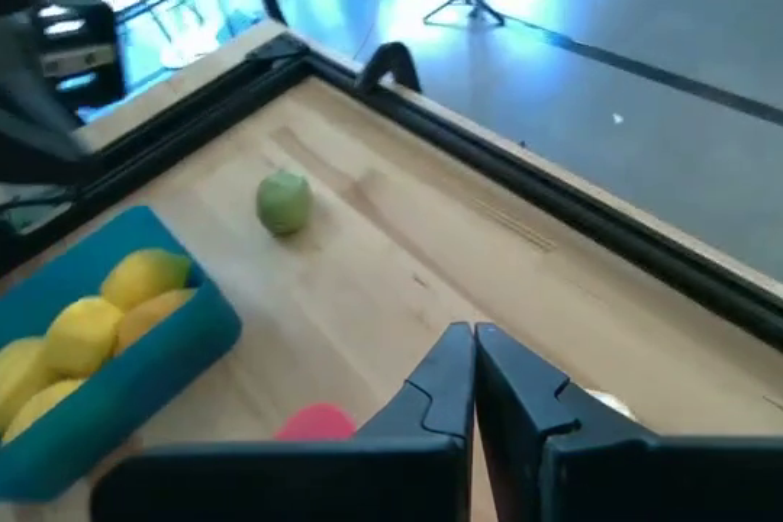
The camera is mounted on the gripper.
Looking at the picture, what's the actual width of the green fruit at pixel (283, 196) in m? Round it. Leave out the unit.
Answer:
0.04
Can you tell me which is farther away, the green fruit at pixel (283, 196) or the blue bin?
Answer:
green fruit
